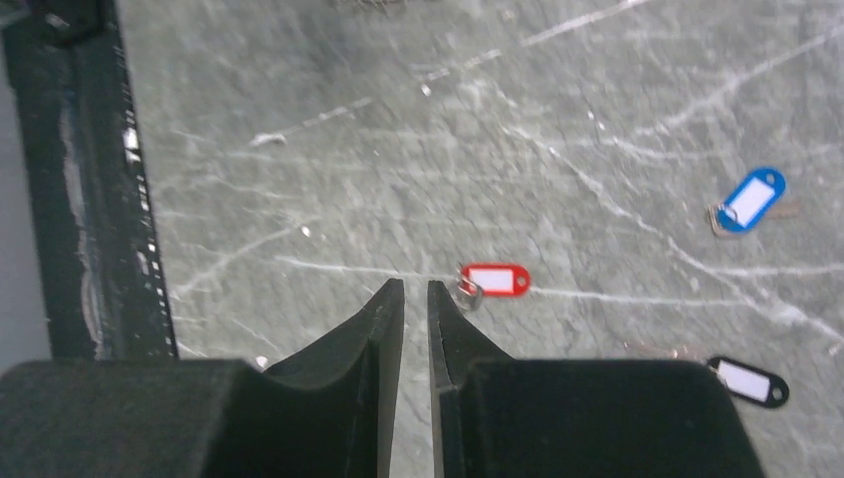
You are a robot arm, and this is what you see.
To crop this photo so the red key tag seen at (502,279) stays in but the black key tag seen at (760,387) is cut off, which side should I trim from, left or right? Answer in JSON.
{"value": "right"}
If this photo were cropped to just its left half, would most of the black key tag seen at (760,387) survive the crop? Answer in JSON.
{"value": "no"}
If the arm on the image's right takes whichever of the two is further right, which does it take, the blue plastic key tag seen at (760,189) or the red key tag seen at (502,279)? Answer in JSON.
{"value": "the blue plastic key tag"}
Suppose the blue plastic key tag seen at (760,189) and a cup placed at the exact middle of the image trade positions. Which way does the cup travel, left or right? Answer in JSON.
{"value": "right"}
